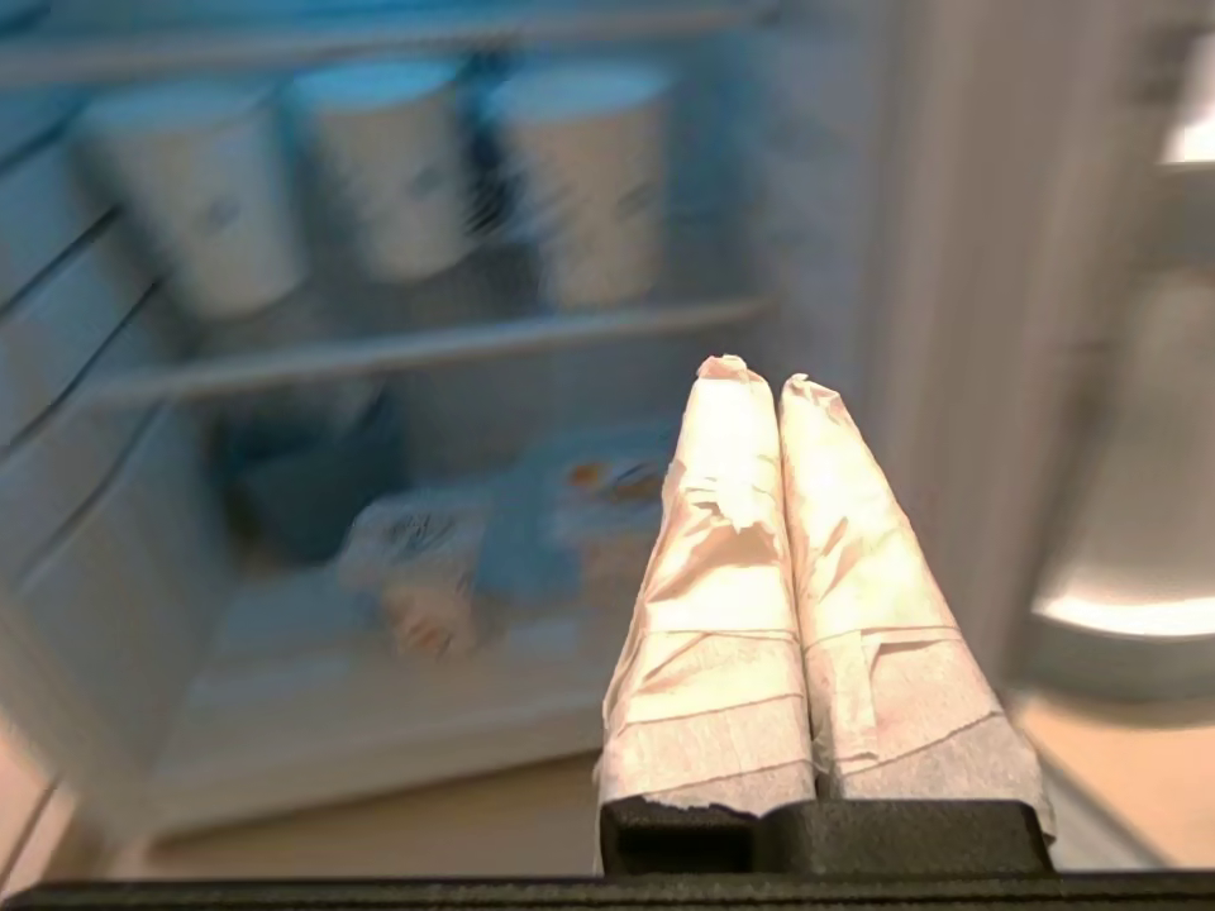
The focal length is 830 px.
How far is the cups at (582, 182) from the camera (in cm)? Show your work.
True size ~ 10.6 cm
Endpoints: (582, 65), (582, 306)
Apparent size = 306 - 65 = 241 px
Depth = focal length * true size / apparent size = 830 * 10.6 / 241 = 36.5 cm
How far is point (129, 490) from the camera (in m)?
0.382
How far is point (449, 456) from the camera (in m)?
0.530
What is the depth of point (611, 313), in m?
0.386
